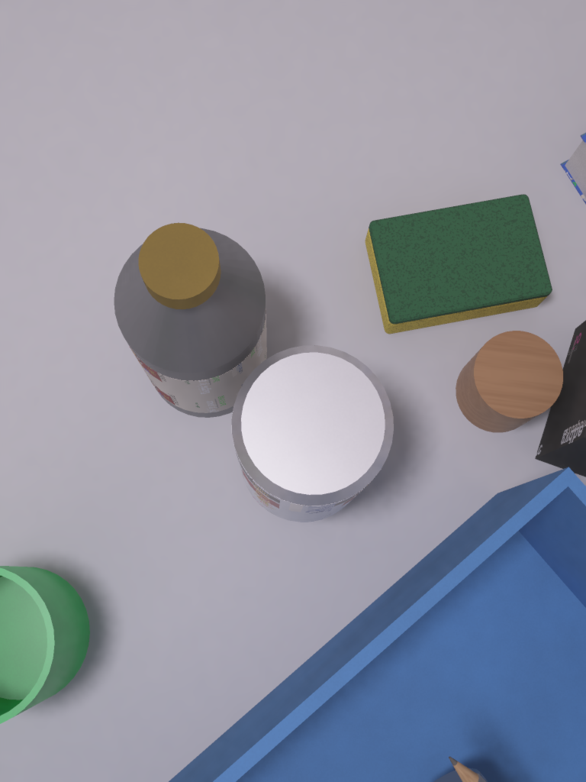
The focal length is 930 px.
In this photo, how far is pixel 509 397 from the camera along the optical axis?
0.454m

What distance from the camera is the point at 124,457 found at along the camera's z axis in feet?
1.609

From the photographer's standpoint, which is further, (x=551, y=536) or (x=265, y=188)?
(x=265, y=188)

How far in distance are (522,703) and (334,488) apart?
0.184 metres

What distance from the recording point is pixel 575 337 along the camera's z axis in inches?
19.72

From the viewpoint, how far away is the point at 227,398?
45.6 cm

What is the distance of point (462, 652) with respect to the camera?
1.548 feet

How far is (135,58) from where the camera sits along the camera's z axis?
0.536 metres

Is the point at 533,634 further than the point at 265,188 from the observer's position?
No

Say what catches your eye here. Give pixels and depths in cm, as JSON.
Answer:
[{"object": "sponge", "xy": [457, 263], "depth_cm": 48.7}, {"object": "cylinder", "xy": [509, 382], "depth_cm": 45.6}]

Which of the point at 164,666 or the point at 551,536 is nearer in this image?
the point at 551,536

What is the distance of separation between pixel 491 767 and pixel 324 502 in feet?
0.623

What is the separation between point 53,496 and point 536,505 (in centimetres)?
25.1

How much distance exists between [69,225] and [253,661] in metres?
0.256

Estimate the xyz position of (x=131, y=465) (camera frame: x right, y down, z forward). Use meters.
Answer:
(-0.085, 0.039, 0.490)

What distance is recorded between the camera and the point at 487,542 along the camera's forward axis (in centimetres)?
36.7

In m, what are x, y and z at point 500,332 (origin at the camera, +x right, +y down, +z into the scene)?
(0.114, -0.032, 0.508)

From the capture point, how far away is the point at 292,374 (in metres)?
0.376
